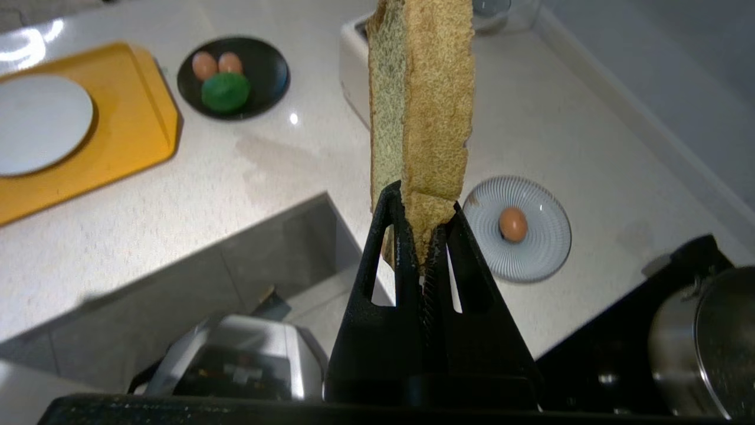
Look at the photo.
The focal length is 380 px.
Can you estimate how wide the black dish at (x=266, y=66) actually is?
Roughly 8.1 inches.

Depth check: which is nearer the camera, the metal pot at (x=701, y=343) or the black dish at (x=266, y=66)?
The metal pot, by the look of it.

